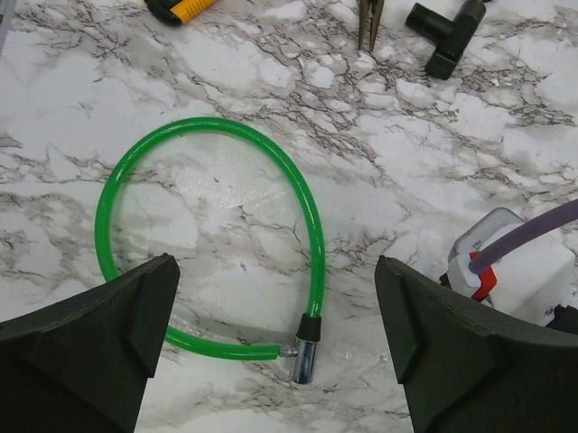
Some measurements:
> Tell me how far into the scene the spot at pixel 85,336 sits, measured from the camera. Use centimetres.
About 8.4 cm.
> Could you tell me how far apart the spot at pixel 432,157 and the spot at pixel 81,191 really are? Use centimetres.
That's roughly 32.8 cm.
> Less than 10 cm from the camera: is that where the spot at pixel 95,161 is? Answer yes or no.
no
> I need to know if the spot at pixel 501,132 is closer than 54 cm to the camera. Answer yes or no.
yes
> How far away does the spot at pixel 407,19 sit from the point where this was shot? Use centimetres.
The spot at pixel 407,19 sits about 33.2 cm away.
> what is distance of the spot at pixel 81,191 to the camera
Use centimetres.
31.9 cm.
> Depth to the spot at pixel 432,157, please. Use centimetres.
Looks like 33.8 cm.
